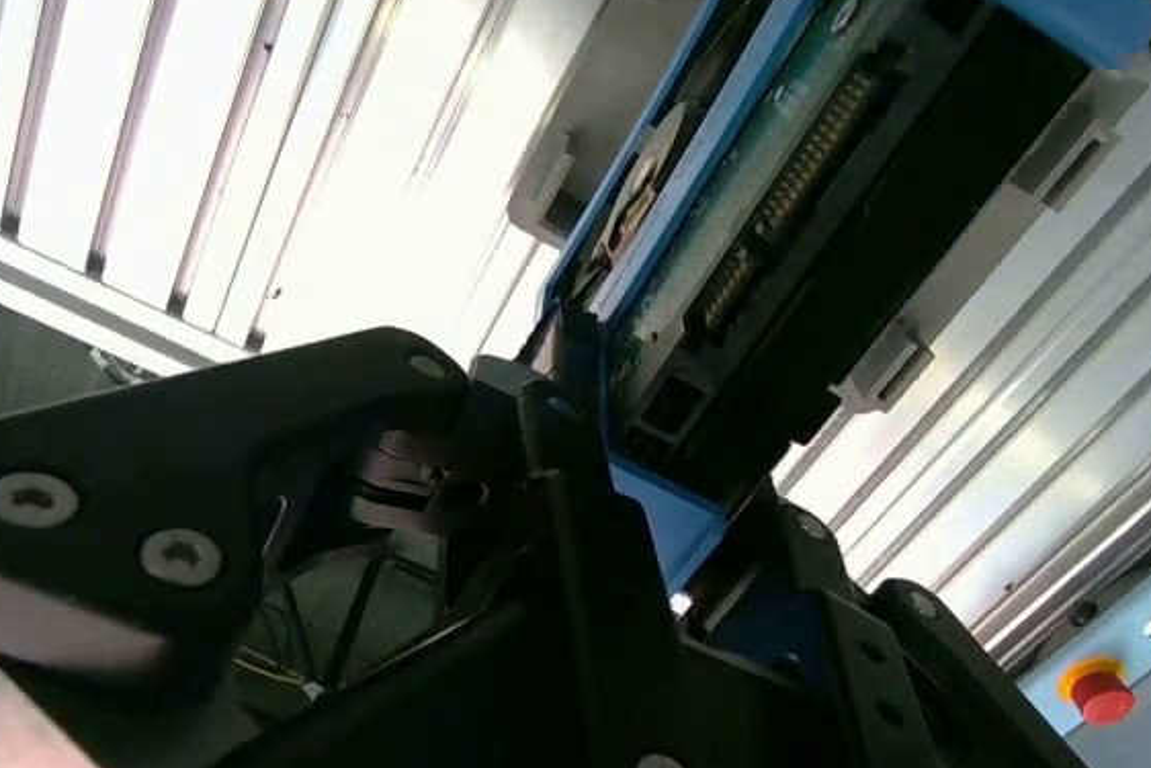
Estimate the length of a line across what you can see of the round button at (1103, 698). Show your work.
Actual size ≈ 3.1 cm
Endpoints: (1088, 672), (1117, 721)
Size in pixels = √((1117 − 1088)² + (721 − 672)²) = 57 px
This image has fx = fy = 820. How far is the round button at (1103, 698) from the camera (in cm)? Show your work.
Depth = focal length × actual size / size in pixels = 820 × 3.1 / 57 = 44.6 cm
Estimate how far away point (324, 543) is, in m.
0.100
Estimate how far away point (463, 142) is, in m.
0.357
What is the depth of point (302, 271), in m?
0.389
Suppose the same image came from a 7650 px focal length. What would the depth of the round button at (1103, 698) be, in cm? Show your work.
Depth = focal length × actual size / size in pixels = 7650 × 3.1 / 57 = 416.1 cm
